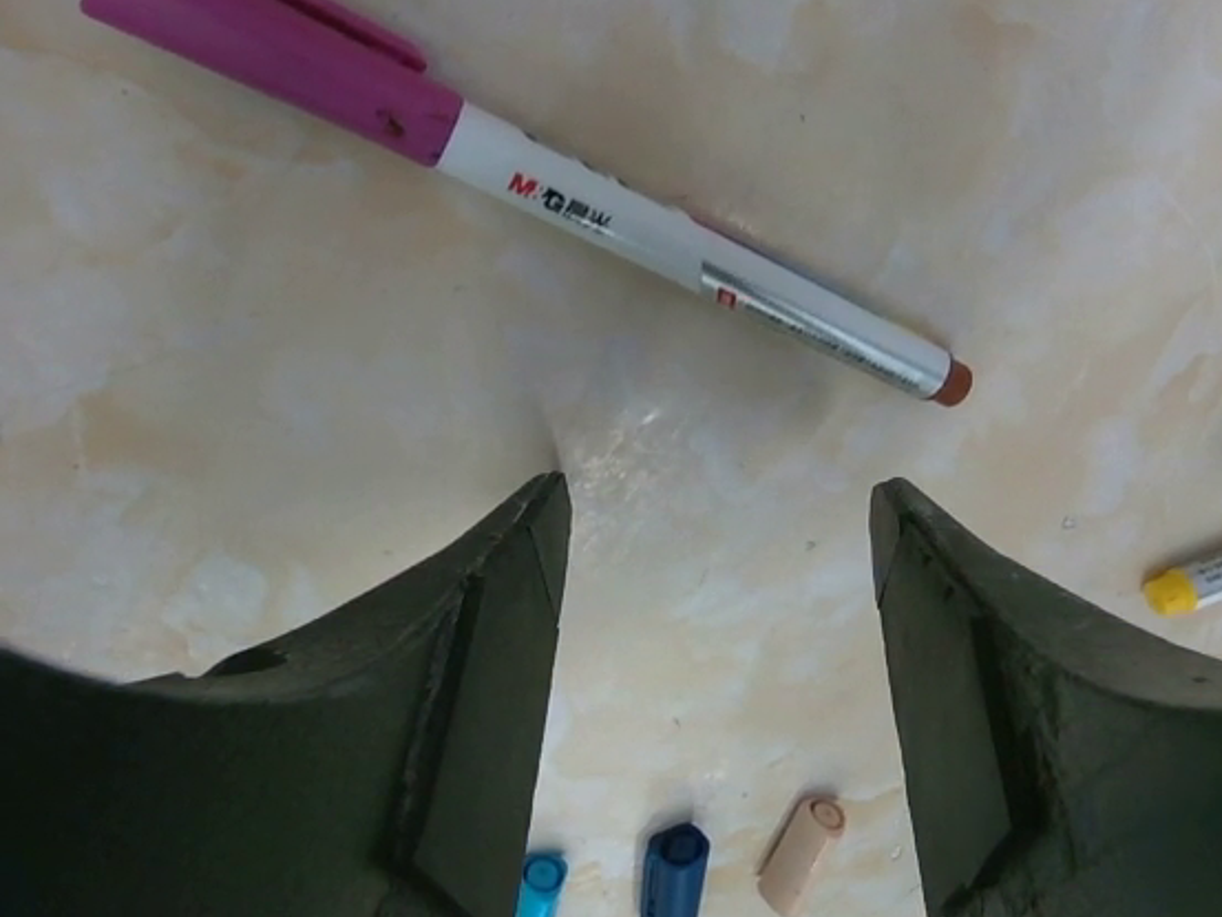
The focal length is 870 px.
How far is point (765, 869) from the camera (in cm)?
21.9
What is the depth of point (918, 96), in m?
0.141
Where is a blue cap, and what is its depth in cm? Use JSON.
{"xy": [675, 862], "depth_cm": 19.6}
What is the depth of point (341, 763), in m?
0.061
